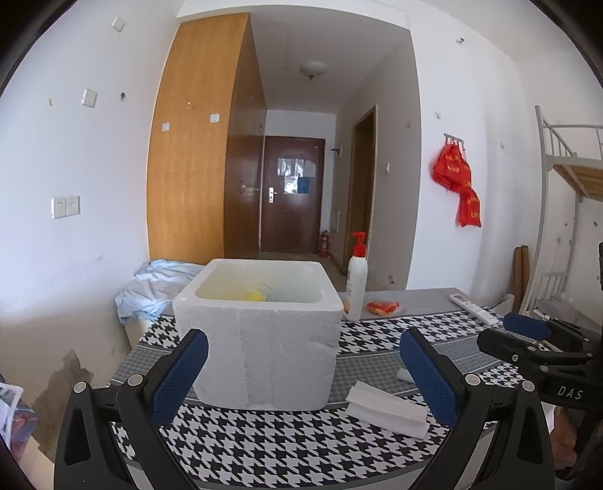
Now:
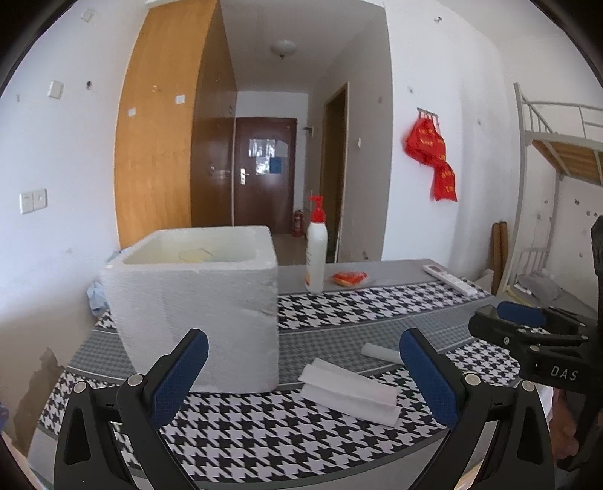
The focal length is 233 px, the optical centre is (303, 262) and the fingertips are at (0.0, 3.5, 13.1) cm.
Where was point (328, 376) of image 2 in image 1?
[369, 397]
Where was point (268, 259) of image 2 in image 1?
[335, 302]
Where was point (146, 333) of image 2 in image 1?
[216, 360]
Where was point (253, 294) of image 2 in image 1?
[323, 331]
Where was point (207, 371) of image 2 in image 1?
[267, 393]
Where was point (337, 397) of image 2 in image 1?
[377, 414]
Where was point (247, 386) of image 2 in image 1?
[300, 405]
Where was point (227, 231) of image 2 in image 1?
[285, 267]
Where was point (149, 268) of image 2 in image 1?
[228, 305]
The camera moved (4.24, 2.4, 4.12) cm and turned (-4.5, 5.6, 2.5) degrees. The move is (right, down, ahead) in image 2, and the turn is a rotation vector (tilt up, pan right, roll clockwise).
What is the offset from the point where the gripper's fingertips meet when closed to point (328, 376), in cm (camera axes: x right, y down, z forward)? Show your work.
Match in image 1: (369, 397)
Lens distortion: too large to triangulate
Depth ≈ 25.2 cm
Right of the camera ≈ 3.0 cm
Down from the camera ≈ 13.6 cm
Offset = (right, down, depth) - fingertips = (3.0, 13.6, 25.2) - (0.0, 3.5, 13.1) = (3.0, 10.1, 12.1) cm
Between the fingers? no
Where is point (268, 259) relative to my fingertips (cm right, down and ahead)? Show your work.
Match in image 1: (335, 302)
Lens distortion: small
Without the rotation = (335, 302) rotated by (4.5, -5.6, -2.5) degrees = (313, 282)
Shift in x = 313 - 268 = 45 px
Pixels from centre = 313 - 303 = 10 px
Depth = (focal length · move right - pixels from centre · move ahead) / shift = (233 · 4.24 - 10 · 4.12) / 45 = (987.92 - 41.2) / 45 = 946.72 / 45 = 21.0 cm
Right of the camera = (x - centre x) · depth / focal length = (268 - 303) · 21.0 / 233 = -3.2 cm
Down from the camera = (y - centre y) · depth / focal length = (259 - 262) · 21.0 / 233 = -0.3 cm
Offset = (right, down, depth) - fingertips = (-3.2, -0.3, 21.0) - (0.0, 3.5, 13.1) = (-3.2, -3.8, 7.9) cm
Between the fingers? no
